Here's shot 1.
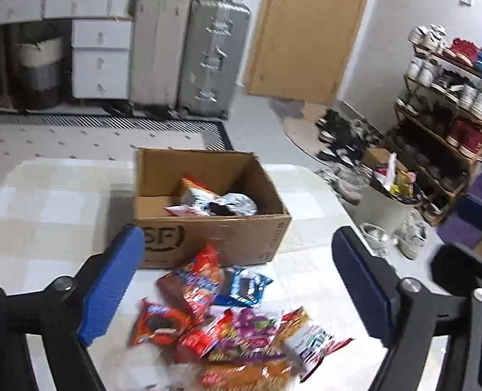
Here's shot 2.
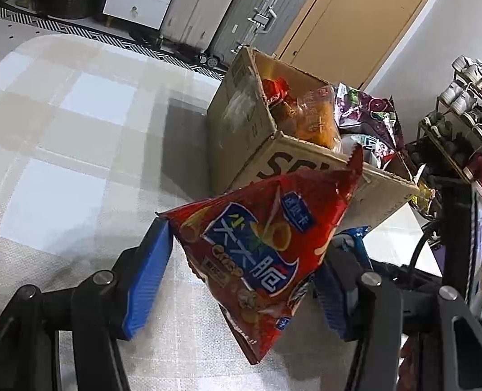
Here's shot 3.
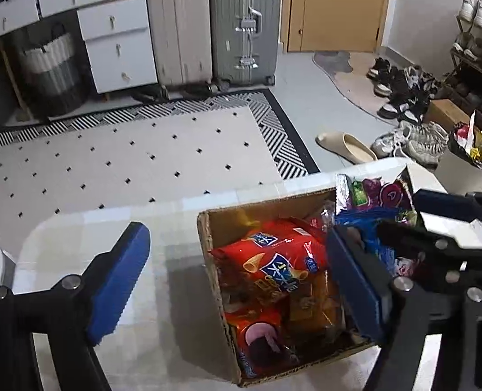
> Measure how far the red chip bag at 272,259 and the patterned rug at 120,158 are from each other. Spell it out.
forty-seven inches
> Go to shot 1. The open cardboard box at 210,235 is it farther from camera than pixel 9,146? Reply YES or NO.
NO
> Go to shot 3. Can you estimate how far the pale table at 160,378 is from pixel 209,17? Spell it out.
sixty-one inches
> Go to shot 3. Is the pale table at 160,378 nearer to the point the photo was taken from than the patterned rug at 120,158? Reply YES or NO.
YES
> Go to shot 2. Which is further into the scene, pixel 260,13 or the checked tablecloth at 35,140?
pixel 260,13
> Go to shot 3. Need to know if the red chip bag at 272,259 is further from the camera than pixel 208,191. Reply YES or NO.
NO
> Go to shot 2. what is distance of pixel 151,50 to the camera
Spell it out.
fifty-six inches
